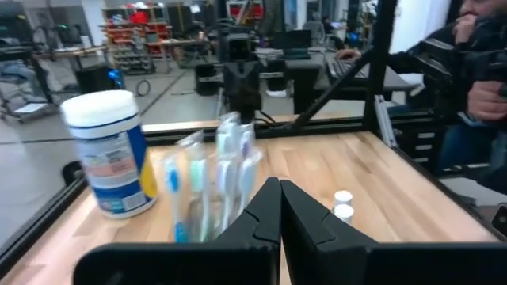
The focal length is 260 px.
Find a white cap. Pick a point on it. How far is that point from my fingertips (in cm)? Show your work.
Where the fingertips would meet: at (279, 190), depth ≈ 11.0 cm
White cap: at (342, 210), depth ≈ 32.4 cm
Ahead = object depth - fingertip depth = 32.4 - 11.0 = 21.4 cm
Right of the fingertips ≈ 10.0 cm
Down from the fingertips ≈ 6.4 cm
Total distance = √(ahead² + right² + down²) = √(21.4² + 10.0² + 6.4²) = 24.5 cm
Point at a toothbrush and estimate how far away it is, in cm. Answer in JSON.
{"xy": [171, 167], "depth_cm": 24.8}
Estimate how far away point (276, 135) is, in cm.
73.1
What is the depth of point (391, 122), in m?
0.750
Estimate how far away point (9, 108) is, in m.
2.981
